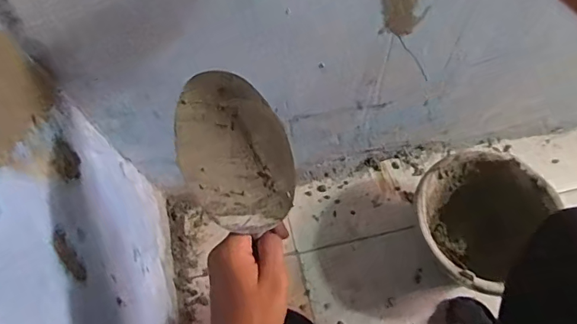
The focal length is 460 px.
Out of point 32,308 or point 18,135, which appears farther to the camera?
point 18,135

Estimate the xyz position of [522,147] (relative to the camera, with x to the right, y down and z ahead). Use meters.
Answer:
(0.534, -0.033, 1.047)

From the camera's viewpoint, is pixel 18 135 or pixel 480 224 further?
pixel 480 224

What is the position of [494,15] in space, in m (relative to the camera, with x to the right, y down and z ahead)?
(0.297, -0.212, 0.660)

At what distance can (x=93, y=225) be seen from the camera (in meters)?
0.599

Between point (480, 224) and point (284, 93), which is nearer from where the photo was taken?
point (284, 93)

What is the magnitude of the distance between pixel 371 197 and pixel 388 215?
0.175 ft

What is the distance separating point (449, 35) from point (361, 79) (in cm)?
14.8

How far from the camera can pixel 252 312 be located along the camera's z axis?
0.383 metres

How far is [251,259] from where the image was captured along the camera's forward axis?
0.400 meters

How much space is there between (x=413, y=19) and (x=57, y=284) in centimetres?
53.8

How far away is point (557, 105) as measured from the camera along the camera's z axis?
3.418 feet

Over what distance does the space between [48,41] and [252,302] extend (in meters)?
0.368

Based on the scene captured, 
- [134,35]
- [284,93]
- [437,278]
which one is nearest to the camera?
[134,35]

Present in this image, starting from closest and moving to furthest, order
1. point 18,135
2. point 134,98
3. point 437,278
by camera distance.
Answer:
point 18,135 < point 134,98 < point 437,278

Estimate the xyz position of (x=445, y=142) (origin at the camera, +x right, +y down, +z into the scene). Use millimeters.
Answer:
(358, -45, 1044)

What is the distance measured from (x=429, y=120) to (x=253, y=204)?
61.9 centimetres

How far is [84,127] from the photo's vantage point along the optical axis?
0.636m

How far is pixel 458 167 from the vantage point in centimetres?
86.9

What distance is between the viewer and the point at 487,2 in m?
0.630

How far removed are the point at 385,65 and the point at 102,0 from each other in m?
0.423

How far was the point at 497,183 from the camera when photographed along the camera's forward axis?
87.0 centimetres

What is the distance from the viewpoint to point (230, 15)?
539mm
